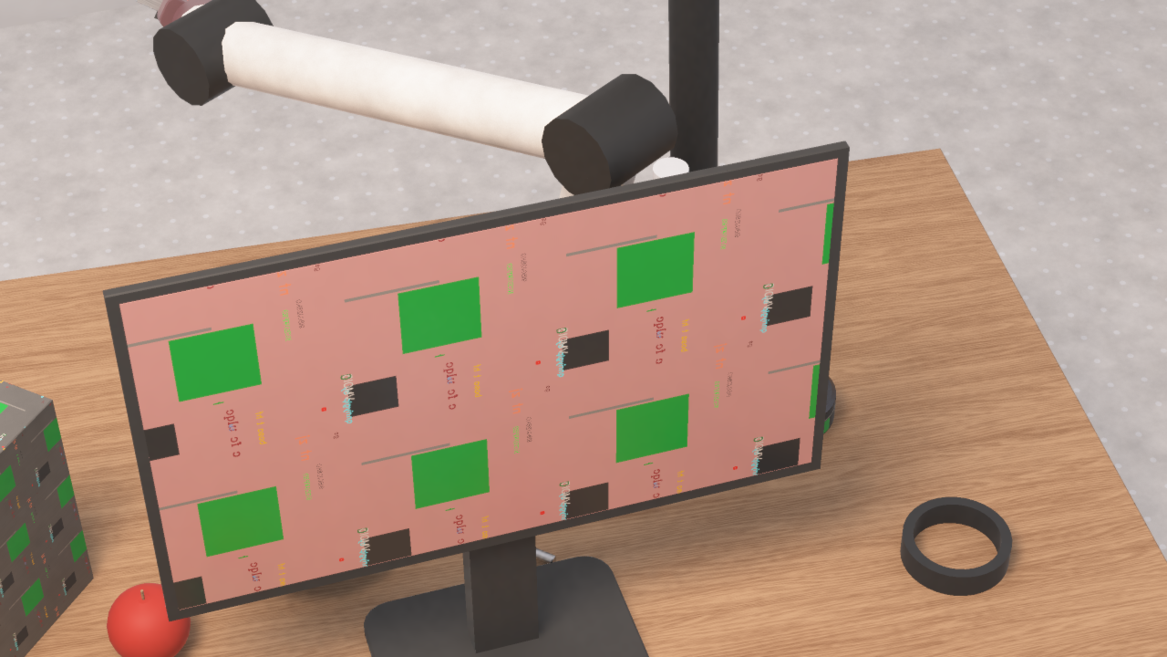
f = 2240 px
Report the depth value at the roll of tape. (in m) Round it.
Approximately 1.9 m.
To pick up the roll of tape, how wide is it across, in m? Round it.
Around 0.1 m across.
